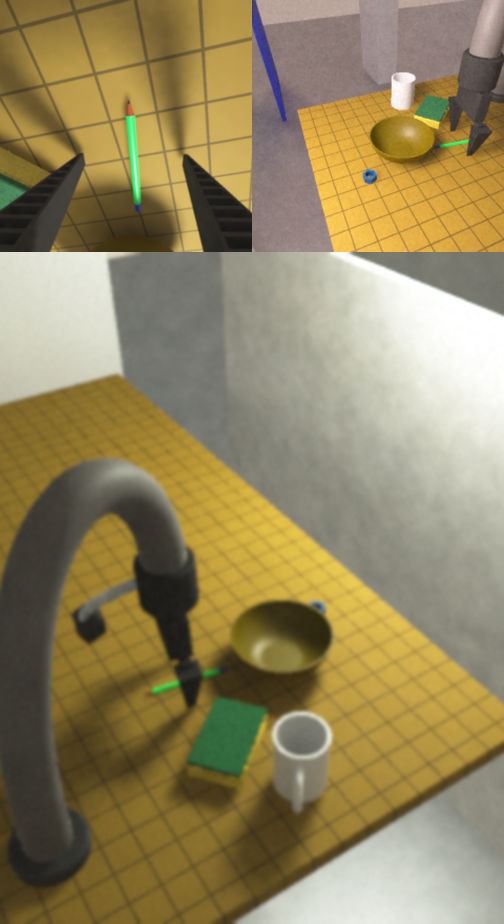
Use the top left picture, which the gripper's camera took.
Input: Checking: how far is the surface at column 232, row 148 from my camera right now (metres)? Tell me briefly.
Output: Measured from the camera, the surface at column 232, row 148 is 0.150 metres away.
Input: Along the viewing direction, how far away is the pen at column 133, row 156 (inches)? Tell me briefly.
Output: The pen at column 133, row 156 is at a depth of 6.0 inches.
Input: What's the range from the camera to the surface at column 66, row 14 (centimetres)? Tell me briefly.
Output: The depth of the surface at column 66, row 14 is 11.7 centimetres.
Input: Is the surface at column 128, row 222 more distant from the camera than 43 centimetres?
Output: Nope
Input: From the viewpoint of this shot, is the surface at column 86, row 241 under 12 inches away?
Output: Yep
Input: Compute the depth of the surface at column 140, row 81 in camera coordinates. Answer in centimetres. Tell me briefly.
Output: From the lens, the surface at column 140, row 81 is about 13.1 centimetres away.
